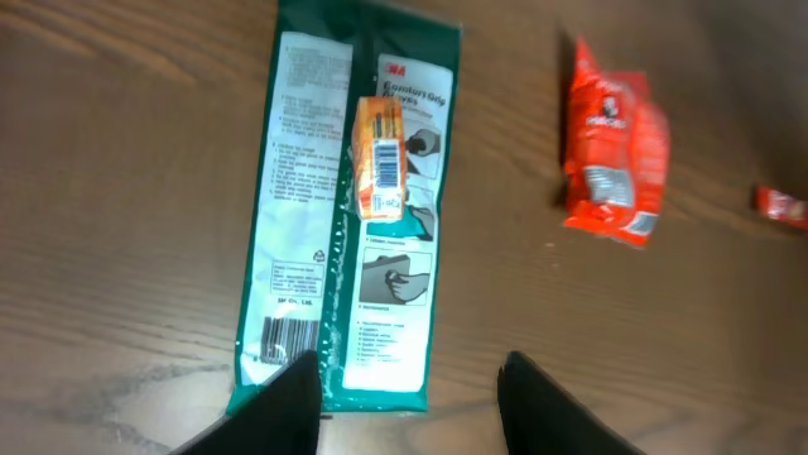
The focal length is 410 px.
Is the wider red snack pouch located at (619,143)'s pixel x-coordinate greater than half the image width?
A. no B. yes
B. yes
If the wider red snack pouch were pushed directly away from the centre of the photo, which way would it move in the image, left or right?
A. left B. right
B. right
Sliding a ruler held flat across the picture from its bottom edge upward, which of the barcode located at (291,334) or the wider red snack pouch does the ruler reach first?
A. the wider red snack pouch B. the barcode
B. the barcode
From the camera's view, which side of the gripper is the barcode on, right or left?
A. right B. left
B. left
